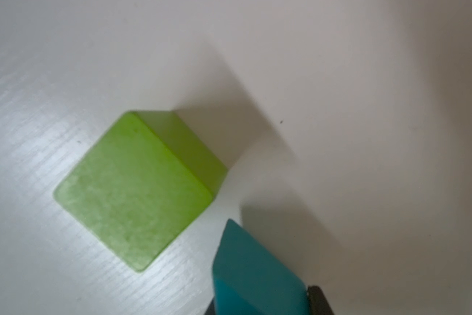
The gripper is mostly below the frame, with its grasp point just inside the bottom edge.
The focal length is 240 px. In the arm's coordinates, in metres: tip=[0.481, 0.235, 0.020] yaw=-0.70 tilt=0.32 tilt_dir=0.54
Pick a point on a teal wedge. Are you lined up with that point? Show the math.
Teal wedge: pixel (259, 290)
Spot straight below the gripper: (264, 304)
Gap right in the image ≈ -0.003 m
Gap up in the image ≈ 0.019 m
Image right, in the arm's axes = (cos(yaw), sin(yaw)) = (cos(-0.70), sin(-0.70)) = (0.765, -0.644)
Image up, in the arm's axes = (-sin(yaw), cos(yaw)) = (0.644, 0.765)
Move = gap right · image right + gap up · image up = -0.003 · (0.765, -0.644) + 0.019 · (0.644, 0.765) = (0.010, 0.016) m
New position = tip + move = (0.481, 0.235) + (0.010, 0.016) = (0.491, 0.251) m
Distance to move = √(0.010² + 0.016²) = 0.019 m
Lined up (within 0.02 m)? 0.019 < 0.02, so yes
